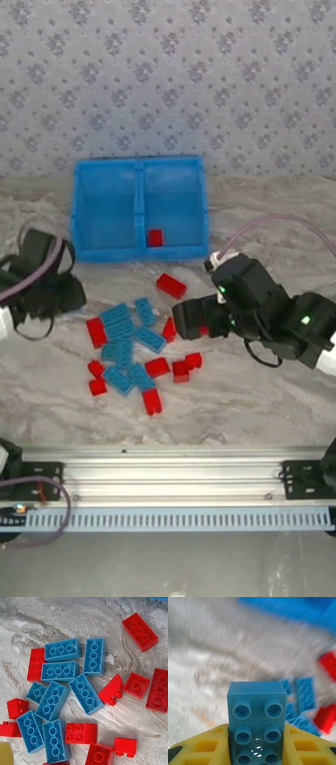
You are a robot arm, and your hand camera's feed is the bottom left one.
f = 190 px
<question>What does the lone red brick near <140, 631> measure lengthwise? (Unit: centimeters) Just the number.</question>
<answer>6.6</answer>
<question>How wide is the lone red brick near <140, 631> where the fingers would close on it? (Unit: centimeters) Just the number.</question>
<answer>3.6</answer>
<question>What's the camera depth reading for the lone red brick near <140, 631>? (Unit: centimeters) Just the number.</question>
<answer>32.9</answer>
